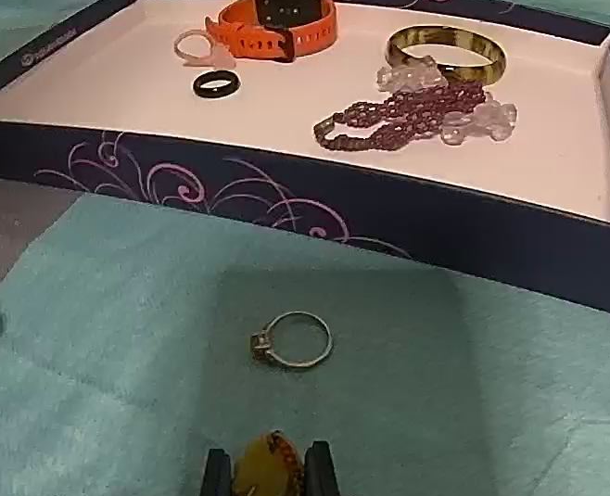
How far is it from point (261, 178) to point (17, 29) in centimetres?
34.8

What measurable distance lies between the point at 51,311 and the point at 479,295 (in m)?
0.13

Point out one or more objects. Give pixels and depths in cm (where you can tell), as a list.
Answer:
- small chain (265, 483)
- navy tray (307, 205): 17.6 cm
- silver ring (293, 339)

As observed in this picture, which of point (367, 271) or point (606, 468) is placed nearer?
point (606, 468)

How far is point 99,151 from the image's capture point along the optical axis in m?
0.19

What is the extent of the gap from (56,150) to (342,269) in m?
0.12

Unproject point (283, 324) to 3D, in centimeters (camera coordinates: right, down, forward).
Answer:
(-0.6, 2.2, 15.8)

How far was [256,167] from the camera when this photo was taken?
17.2 cm

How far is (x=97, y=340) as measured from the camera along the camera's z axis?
0.513ft

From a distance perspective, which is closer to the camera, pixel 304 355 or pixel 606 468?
pixel 606 468

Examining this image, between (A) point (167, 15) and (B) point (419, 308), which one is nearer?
(B) point (419, 308)

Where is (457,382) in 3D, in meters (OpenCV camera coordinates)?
(0.040, 0.034, 0.141)

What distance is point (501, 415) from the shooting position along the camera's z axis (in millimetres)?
133

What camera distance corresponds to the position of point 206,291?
169 millimetres

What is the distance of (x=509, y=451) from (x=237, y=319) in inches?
3.25

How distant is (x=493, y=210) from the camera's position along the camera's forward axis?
151 millimetres

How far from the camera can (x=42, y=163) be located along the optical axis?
0.21 metres

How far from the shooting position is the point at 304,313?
0.16 meters
